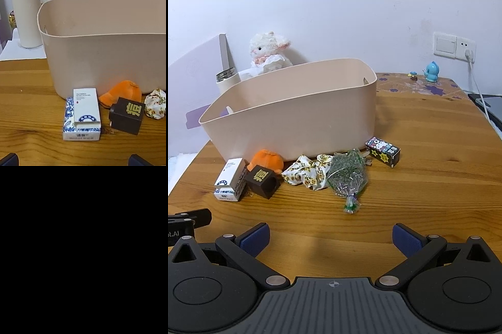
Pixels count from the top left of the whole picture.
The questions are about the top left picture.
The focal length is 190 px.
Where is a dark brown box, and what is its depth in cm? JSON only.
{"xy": [127, 115], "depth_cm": 23.3}
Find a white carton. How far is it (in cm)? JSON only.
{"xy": [86, 108], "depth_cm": 23.7}
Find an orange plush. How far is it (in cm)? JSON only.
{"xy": [121, 95], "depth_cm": 25.4}
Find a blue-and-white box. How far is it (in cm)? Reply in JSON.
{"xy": [71, 125], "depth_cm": 23.8}
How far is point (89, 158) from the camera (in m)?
0.231
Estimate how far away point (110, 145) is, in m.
0.241
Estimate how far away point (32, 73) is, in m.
0.359
